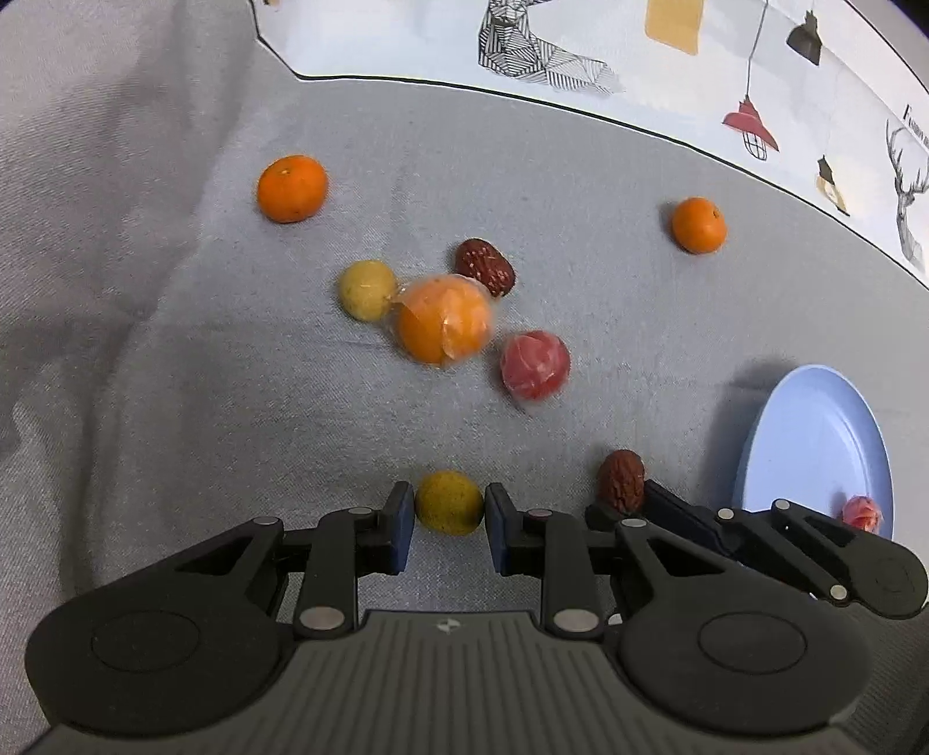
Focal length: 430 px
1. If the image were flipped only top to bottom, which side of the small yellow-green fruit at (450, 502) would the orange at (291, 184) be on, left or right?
left
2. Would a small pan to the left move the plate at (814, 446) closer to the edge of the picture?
yes
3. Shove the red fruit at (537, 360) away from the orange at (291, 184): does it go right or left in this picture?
right
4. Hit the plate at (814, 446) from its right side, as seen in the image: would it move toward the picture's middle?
yes
